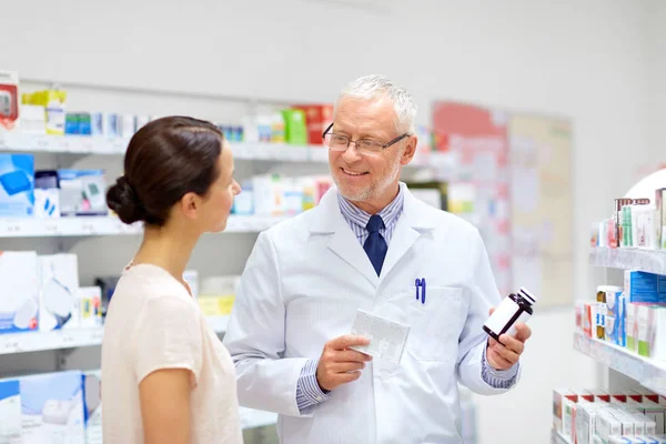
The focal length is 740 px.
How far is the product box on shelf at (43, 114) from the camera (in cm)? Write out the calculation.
Endpoints: (20, 114), (65, 114)
Physical size ≈ 20.8 cm
Size in pixels = 65 − 20 = 45 px
Depth = focal length × physical size / size in pixels = 740 × 20.8 / 45 = 342.0 cm
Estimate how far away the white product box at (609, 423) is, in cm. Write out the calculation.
Endpoints: (605, 408), (605, 442)
Physical size ≈ 9.8 cm
Size in pixels = 442 − 408 = 34 px
Depth = focal length × physical size / size in pixels = 740 × 9.8 / 34 = 213.3 cm
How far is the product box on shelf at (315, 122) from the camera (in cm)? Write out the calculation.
Endpoints: (313, 104), (313, 145)
Physical size ≈ 23.4 cm
Size in pixels = 145 − 104 = 41 px
Depth = focal length × physical size / size in pixels = 740 × 23.4 / 41 = 422.3 cm
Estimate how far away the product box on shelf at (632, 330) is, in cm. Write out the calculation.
Endpoints: (632, 303), (631, 350)
Physical size ≈ 13.4 cm
Size in pixels = √((632 − 631)² + (350 − 303)²) = 47 px
Depth = focal length × physical size / size in pixels = 740 × 13.4 / 47 = 211.0 cm
